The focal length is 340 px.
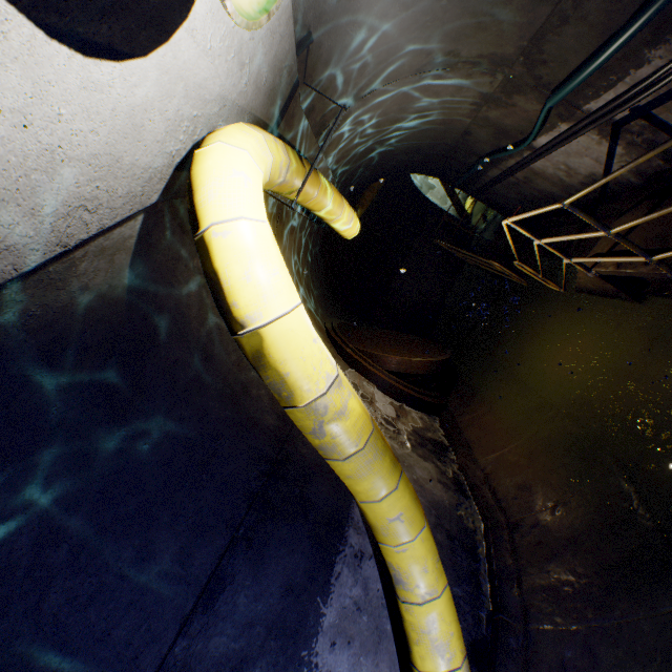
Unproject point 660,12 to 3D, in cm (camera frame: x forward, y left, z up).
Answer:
(255, -247, 246)

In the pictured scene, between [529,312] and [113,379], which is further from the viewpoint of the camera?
[529,312]

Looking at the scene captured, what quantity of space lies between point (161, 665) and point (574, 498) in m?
4.06

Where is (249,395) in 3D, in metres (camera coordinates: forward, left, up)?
(3.28, 0.85, -0.58)

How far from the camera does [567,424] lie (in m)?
4.39

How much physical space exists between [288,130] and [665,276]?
3.90 meters

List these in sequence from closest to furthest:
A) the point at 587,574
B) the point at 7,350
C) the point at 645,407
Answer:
the point at 7,350
the point at 587,574
the point at 645,407

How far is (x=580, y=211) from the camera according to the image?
305 cm

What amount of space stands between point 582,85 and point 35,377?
544 cm

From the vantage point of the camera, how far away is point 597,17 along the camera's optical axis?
2820 mm

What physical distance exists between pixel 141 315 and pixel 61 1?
1623 mm

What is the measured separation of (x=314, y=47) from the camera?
9.23 feet

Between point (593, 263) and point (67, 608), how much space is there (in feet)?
19.7

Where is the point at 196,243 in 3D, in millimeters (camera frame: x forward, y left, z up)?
(1709, 708, 473)

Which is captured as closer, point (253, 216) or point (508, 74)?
point (253, 216)

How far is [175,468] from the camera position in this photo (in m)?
2.55

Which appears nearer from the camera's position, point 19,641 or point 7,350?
point 7,350

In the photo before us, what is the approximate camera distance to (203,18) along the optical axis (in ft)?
5.30

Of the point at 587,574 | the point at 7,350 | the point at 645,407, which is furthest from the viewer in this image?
the point at 645,407

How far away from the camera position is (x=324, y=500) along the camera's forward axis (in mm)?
3180

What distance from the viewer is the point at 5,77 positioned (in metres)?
1.07

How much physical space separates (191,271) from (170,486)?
5.48 feet

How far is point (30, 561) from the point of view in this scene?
1.91 meters
